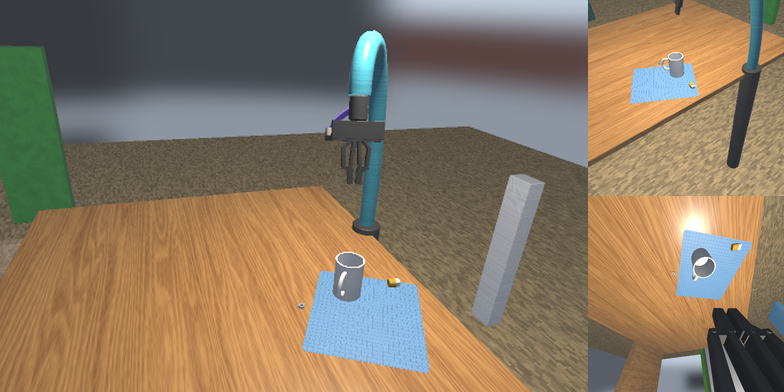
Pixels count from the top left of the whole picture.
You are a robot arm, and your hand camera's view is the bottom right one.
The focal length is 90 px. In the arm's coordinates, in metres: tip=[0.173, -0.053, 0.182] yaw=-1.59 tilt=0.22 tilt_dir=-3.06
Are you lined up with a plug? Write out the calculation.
Plug: pixel (735, 246)
Going straight down, the gripper lands at: (698, 251)
Error right in the image ≈ 0.127 m
Error up in the image ≈ 0.020 m
Image right, in the arm's axes = (cos(yaw), sin(yaw)) = (cos(-1.59), sin(-1.59)) = (-0.019, -1.000)
Image up, in the arm's axes = (-sin(yaw), cos(yaw)) = (1.000, -0.019)
Move = error right × image right + error up × image up = 0.127 × (-0.019, -1.000) + 0.020 × (1.000, -0.019) = (0.018, -0.127) m
Target = tip + move = (0.173, -0.053) + (0.018, -0.127) = (0.191, -0.180) m
Length of the move = √(0.018² + (-0.127)²) = 0.128 m
Lined up (within 0.02 m)? 0.128 ≥ 0.02, so no
